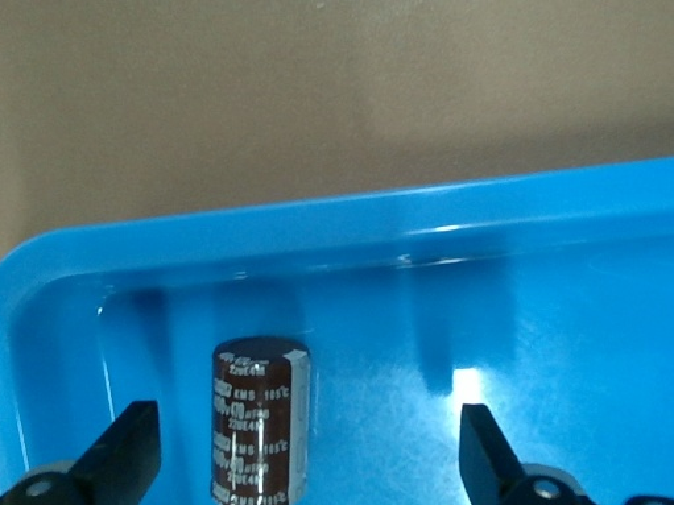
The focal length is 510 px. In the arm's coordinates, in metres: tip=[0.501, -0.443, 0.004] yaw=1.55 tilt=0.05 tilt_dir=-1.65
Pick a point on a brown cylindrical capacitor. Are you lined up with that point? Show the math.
Brown cylindrical capacitor: at (263, 422)
Where the gripper would land: (309, 430)
Gap right in the image ≈ -0.011 m
Gap up in the image ≈ 0.011 m
Image right, in the arm's axes = (cos(yaw), sin(yaw)) = (cos(1.55), sin(1.55)) = (0.021, 1.000)
Image up, in the arm's axes = (-sin(yaw), cos(yaw)) = (-1.000, 0.021)
Move = gap right · image right + gap up · image up = -0.011 · (0.021, 1.000) + 0.011 · (-1.000, 0.021) = (-0.011, -0.011) m
New position = tip + move = (0.501, -0.443) + (-0.011, -0.011) = (0.490, -0.454) m
Distance to move = √((-0.011)² + (-0.011)²) = 0.016 m
Lined up (within 0.02 m)? 0.016 < 0.02, so yes
